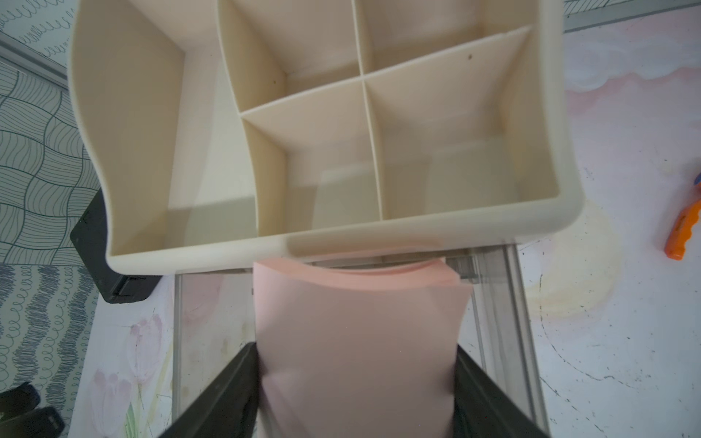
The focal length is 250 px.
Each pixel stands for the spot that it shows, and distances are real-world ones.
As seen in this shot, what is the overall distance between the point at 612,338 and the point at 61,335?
858mm

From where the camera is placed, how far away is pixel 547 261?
0.279 m

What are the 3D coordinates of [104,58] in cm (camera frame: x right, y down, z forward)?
(-12.6, -7.5, 12.7)

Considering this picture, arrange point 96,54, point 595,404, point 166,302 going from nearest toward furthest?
point 96,54, point 595,404, point 166,302

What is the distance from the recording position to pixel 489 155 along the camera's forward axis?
10.1 cm

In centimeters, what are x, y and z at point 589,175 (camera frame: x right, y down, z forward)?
(28.1, -4.2, 28.3)

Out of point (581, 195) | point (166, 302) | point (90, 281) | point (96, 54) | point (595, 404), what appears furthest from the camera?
point (90, 281)

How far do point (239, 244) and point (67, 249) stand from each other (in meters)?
0.639

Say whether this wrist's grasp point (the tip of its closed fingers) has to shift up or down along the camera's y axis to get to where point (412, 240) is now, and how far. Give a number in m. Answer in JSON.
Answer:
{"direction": "up", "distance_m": 0.042}

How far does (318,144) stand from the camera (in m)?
0.122

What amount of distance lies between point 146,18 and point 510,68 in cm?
19.8

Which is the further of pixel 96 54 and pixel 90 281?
pixel 90 281

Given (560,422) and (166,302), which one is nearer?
(560,422)

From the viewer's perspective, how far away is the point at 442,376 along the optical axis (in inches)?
2.94

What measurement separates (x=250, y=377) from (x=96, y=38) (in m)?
0.171

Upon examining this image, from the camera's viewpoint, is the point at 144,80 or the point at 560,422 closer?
the point at 144,80

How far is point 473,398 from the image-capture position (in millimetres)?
70

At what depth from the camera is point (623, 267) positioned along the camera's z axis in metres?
0.258

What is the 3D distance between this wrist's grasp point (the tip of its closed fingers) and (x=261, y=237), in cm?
5.5

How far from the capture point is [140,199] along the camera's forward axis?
0.447ft

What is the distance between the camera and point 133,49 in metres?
0.140

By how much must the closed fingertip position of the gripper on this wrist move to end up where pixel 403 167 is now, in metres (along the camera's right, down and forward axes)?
(0.025, -0.070, 0.015)

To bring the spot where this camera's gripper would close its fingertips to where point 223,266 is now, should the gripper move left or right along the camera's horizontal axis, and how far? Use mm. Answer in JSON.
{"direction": "left", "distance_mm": 57}

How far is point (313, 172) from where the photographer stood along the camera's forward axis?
0.123 m

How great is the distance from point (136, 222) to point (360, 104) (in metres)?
0.133

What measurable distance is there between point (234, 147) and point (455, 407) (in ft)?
0.499

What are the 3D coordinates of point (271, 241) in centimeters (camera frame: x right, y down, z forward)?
(-3.0, 1.0, 9.8)
